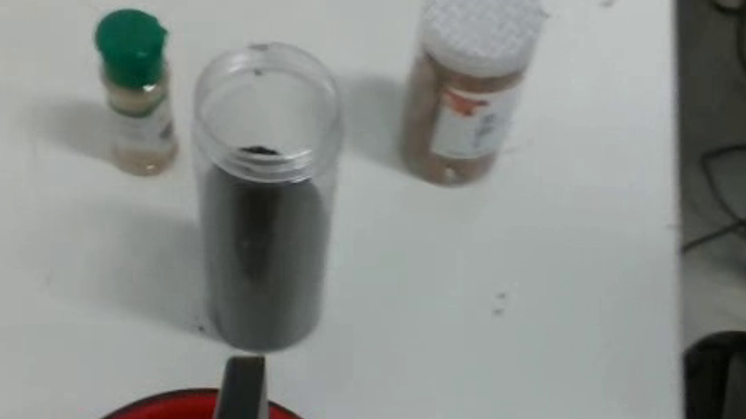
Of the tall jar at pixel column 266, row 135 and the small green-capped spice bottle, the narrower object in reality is the small green-capped spice bottle.
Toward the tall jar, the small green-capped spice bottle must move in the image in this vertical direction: down.
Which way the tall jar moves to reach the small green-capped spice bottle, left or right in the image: left.
